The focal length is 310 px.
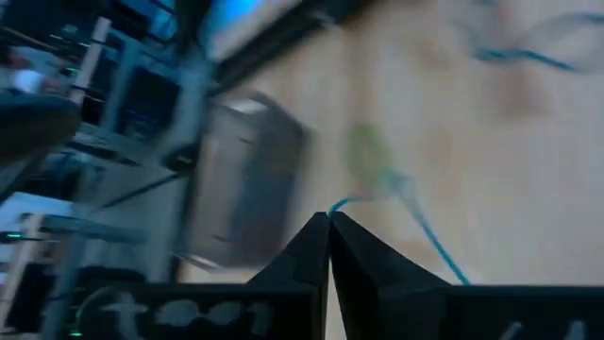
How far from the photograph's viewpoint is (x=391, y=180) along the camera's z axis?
0.909 ft

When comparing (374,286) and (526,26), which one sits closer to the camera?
(374,286)

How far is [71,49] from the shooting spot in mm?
2993

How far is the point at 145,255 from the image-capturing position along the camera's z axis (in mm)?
2689

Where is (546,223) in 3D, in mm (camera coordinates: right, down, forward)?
(154, 32, 191)

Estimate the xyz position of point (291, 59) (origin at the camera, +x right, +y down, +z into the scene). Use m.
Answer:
(-0.019, -0.167, 0.448)

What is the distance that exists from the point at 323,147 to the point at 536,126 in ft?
0.648

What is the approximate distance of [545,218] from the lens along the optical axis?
7.57 inches

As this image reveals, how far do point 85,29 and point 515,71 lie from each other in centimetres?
394.6

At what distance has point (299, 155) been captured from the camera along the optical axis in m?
0.371

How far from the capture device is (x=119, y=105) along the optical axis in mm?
3173

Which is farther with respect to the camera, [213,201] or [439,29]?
[213,201]

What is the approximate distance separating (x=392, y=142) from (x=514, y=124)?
0.098m

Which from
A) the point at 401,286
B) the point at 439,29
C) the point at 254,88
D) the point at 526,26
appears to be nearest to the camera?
the point at 401,286

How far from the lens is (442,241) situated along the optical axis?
0.232 metres

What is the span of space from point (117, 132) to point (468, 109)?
3604mm

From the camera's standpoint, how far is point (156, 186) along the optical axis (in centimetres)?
300.2
